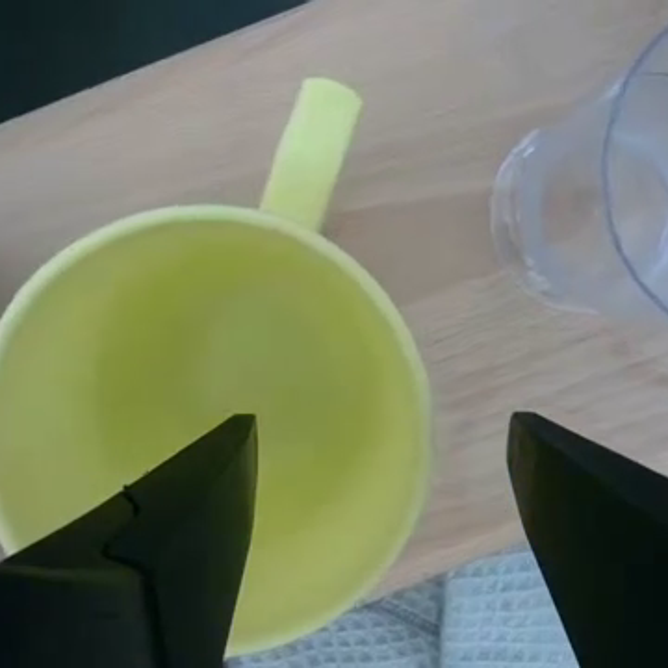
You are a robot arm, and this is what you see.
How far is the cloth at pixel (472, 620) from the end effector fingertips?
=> 15.4 centimetres
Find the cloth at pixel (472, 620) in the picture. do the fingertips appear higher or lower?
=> higher
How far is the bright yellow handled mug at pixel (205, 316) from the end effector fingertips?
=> 7.3 centimetres
